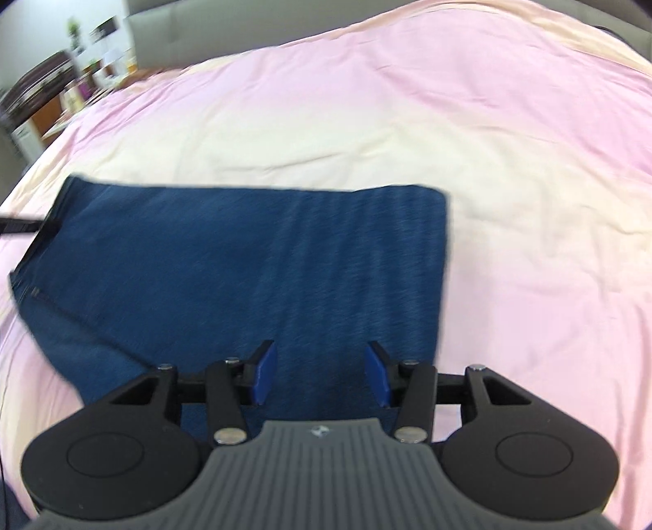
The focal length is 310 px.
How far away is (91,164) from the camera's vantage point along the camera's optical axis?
1.424 ft

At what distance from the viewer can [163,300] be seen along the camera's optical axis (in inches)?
9.39

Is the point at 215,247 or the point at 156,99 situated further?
the point at 156,99

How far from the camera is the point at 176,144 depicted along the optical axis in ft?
1.302

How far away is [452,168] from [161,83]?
757 mm

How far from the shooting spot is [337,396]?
181 mm

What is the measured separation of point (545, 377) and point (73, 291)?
17.38 inches

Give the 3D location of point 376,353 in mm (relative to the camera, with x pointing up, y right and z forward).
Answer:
(-33, 19, 112)

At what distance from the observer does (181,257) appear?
0.268 m

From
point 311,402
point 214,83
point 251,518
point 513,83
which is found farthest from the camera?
point 214,83

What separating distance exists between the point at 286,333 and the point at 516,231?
215 mm

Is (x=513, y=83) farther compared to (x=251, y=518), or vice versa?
(x=513, y=83)

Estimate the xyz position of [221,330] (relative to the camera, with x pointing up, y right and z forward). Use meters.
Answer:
(-0.048, -0.078, 0.215)

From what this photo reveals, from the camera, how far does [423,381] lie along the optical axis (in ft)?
0.264

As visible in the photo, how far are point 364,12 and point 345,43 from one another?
21.2cm

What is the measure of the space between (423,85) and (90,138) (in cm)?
74.4

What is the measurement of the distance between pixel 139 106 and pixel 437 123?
0.648 metres

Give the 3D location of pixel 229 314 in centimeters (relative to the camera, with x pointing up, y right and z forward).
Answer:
(-3.7, -7.4, 22.3)

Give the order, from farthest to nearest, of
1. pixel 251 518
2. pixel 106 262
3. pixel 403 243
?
pixel 106 262, pixel 403 243, pixel 251 518

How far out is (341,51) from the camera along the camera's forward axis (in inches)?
19.46

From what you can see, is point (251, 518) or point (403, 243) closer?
point (251, 518)

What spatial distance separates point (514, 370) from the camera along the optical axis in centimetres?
17.7

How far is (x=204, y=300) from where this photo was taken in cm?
23.4
